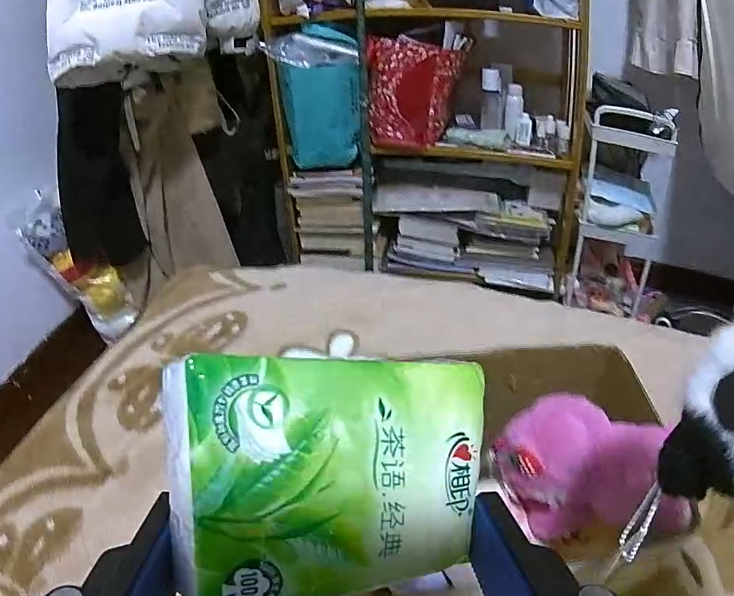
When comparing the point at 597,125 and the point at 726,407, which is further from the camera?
the point at 597,125

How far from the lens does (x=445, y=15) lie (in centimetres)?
89.8

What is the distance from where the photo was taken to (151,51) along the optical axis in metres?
0.707

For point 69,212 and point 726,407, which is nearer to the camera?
point 726,407

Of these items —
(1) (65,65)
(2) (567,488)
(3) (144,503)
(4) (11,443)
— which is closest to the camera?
(2) (567,488)

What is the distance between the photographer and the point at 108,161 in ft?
3.051

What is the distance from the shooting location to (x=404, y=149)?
106.9 centimetres

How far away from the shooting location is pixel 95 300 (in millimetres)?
1097

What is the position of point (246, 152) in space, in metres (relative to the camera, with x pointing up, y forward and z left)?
(0.374, 1.186, 0.295)

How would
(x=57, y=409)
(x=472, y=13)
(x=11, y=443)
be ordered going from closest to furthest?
(x=57, y=409) → (x=472, y=13) → (x=11, y=443)

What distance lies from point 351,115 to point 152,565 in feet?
3.400

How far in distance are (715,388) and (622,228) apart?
1039 millimetres

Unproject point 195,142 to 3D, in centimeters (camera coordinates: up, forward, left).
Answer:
(37.5, 106.6, 39.1)

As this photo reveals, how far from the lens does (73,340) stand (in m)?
1.201

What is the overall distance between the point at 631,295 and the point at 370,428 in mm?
1265

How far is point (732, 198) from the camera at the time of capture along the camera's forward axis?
1124 millimetres

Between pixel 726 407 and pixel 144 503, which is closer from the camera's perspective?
pixel 726 407

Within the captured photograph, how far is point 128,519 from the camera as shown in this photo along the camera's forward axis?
1.034 ft

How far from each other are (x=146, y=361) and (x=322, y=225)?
28.66 inches

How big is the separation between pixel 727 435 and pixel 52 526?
0.446 m

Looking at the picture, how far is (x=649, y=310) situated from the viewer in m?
1.204

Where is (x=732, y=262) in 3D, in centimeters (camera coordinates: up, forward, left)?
(16.1, 122.2, -113.7)

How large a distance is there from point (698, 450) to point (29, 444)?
0.530 meters
